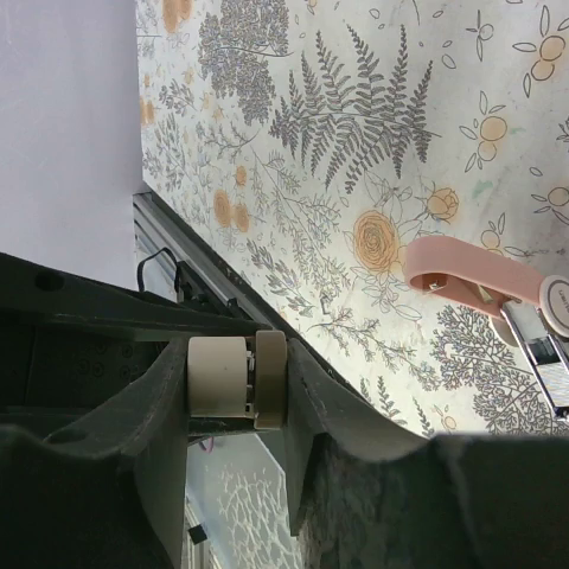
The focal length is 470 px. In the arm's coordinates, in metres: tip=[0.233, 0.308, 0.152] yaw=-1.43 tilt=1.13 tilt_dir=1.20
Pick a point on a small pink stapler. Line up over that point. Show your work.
Small pink stapler: pixel (538, 313)
Spot straight below the gripper: (443, 290)
Gap right in the image ≈ 0.024 m
Gap up in the image ≈ -0.007 m
Image right, in the arm's axes = (cos(yaw), sin(yaw)) = (cos(-1.43), sin(-1.43)) = (0.140, -0.990)
Image up, in the arm's axes = (-sin(yaw), cos(yaw)) = (0.990, 0.140)
Move = gap right * image right + gap up * image up = 0.024 * (0.140, -0.990) + (-0.007) * (0.990, 0.140) = (-0.004, -0.025) m
New position = tip + move = (0.233, 0.308) + (-0.004, -0.025) = (0.229, 0.283) m
Distance to move = sqrt((-0.004)^2 + (-0.025)^2) = 0.025 m
Lined up to begin with (within 0.02 m)? 0.025 >= 0.02, so no
